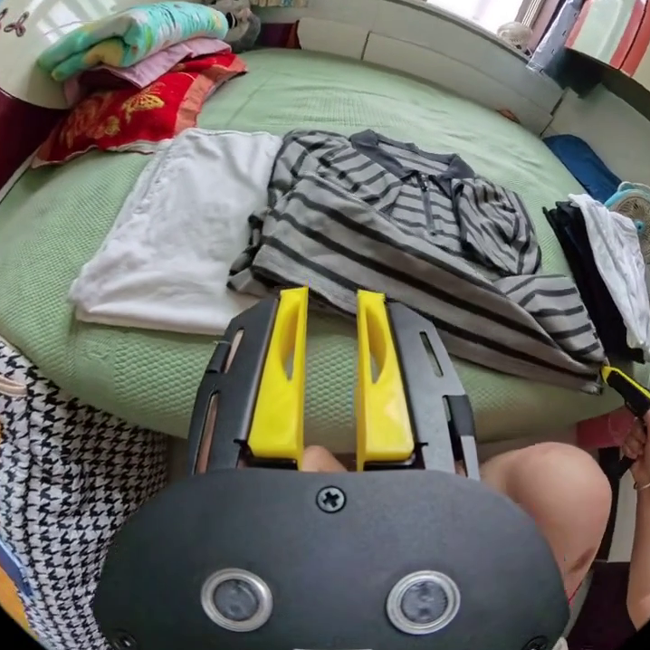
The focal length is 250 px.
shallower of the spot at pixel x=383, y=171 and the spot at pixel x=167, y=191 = the spot at pixel x=167, y=191
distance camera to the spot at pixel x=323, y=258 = 0.283 m
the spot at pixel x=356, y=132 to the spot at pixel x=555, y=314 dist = 0.500 m
